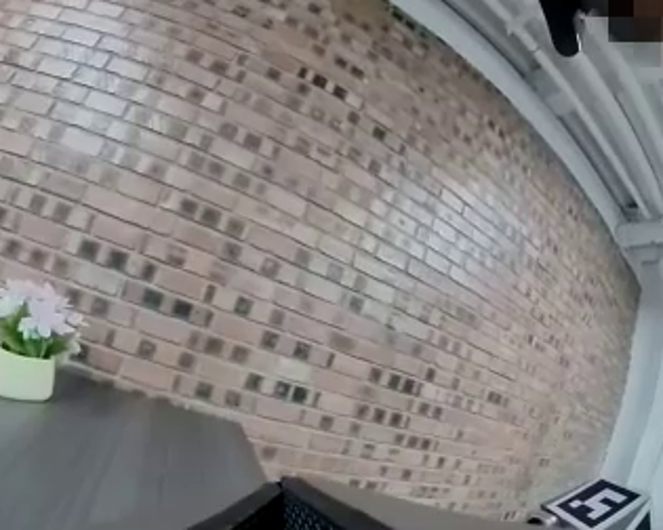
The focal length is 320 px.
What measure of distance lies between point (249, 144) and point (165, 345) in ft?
1.88

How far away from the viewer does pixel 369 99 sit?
40.37 inches

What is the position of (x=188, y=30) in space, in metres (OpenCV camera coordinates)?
(-0.387, -0.701, 0.780)

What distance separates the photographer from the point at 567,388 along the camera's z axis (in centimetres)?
151.3

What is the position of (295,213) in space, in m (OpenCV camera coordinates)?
(-0.096, -0.142, 0.870)

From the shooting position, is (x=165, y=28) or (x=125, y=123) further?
(x=165, y=28)

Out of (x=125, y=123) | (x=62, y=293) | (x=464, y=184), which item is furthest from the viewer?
(x=464, y=184)

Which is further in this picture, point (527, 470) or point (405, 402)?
point (527, 470)

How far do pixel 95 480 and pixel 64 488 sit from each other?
4.9cm

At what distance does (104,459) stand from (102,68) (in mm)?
930

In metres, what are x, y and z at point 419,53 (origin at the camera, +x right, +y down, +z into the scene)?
(0.361, -0.840, 1.170)

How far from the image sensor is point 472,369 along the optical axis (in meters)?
1.14

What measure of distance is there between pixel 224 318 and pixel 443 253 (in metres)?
0.76

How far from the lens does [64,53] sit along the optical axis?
0.62 meters

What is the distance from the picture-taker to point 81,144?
0.63m

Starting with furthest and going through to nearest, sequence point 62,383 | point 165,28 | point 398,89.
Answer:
point 398,89
point 165,28
point 62,383

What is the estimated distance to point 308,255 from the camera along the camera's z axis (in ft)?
2.87

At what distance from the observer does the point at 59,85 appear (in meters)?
0.61

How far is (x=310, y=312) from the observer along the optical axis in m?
0.86

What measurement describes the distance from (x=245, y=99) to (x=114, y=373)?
31.60 inches

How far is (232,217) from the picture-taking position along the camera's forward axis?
2.595 feet

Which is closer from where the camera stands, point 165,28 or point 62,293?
point 62,293

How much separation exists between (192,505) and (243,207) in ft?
2.23
